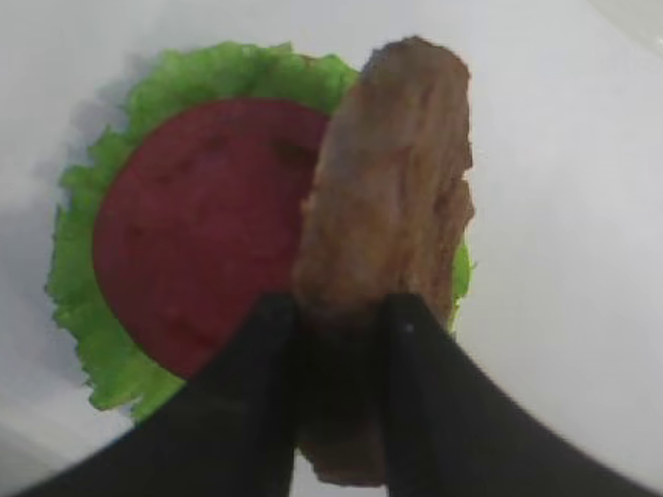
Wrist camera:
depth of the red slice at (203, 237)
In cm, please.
~21.1 centimetres.
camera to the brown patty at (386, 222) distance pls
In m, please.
~0.115 metres.
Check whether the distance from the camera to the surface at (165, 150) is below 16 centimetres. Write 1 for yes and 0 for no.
0
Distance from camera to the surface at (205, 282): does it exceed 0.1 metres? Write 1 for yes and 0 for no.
1
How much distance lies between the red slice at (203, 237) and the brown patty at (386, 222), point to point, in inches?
~4.2 inches.
